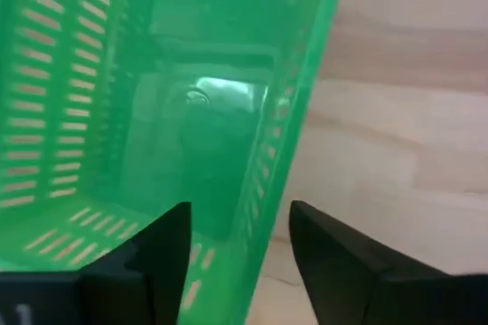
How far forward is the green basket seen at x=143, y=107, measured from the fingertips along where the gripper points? ~6.5 centimetres
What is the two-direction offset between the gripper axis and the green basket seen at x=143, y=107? Left: 4.8 centimetres; up: 2.8 centimetres
